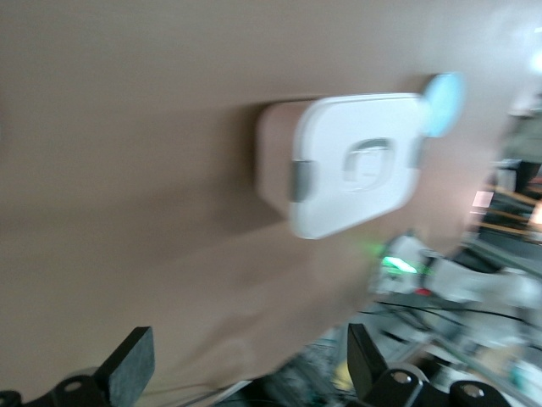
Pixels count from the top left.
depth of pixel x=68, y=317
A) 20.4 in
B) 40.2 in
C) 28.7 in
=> A) 20.4 in
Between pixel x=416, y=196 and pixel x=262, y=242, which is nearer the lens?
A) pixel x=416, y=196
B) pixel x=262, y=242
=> B) pixel x=262, y=242
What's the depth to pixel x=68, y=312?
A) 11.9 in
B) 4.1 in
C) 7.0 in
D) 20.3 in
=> D) 20.3 in
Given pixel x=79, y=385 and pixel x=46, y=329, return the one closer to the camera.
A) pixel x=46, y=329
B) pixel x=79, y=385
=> B) pixel x=79, y=385
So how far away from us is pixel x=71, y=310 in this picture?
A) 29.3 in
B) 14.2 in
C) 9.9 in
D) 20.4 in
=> D) 20.4 in
